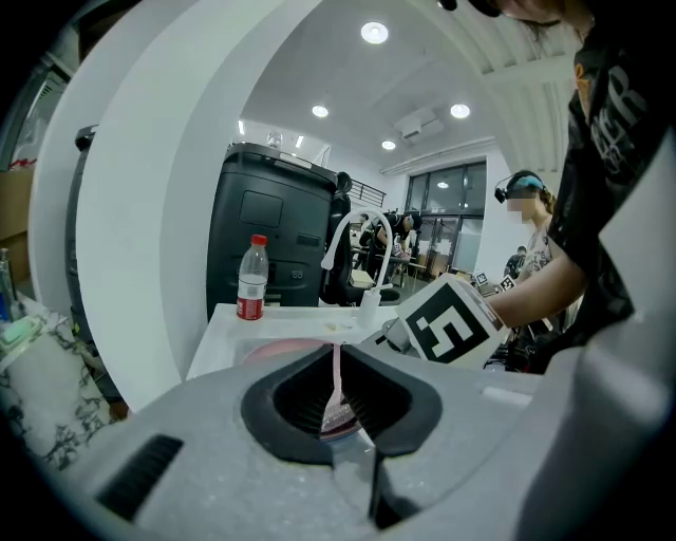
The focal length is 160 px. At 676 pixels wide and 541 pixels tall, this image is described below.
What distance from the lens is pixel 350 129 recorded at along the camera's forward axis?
4190mm

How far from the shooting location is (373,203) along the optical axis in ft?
20.021

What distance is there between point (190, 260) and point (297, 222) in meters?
0.451

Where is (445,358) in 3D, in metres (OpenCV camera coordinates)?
(0.081, 0.069, 0.098)

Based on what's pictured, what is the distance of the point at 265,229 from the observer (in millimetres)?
586

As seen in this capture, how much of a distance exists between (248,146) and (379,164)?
265.15 inches

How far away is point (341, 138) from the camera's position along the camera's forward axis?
4600mm

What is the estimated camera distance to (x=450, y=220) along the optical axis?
4.226 metres

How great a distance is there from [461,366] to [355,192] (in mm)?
6334

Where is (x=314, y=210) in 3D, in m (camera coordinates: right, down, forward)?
(-0.111, -0.259, 0.694)

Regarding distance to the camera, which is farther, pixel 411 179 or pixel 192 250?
pixel 411 179

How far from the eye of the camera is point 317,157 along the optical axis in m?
4.890

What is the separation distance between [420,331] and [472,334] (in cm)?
4.2

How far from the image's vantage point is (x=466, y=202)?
12.376ft

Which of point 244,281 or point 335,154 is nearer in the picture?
point 244,281

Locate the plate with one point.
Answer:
(336, 373)

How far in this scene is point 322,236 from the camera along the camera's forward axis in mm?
752

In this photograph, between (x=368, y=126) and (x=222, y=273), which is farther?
(x=368, y=126)
